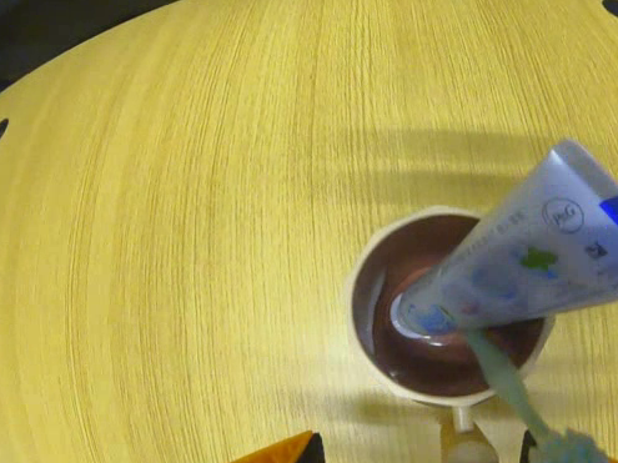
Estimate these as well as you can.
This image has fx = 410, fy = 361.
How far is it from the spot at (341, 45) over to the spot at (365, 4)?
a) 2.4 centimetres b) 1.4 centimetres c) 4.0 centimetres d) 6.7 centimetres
d) 6.7 centimetres
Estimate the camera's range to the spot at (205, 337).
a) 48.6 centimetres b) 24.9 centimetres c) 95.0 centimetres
b) 24.9 centimetres
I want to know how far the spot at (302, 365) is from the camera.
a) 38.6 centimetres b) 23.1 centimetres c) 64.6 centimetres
b) 23.1 centimetres
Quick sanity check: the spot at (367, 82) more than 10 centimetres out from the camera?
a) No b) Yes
b) Yes
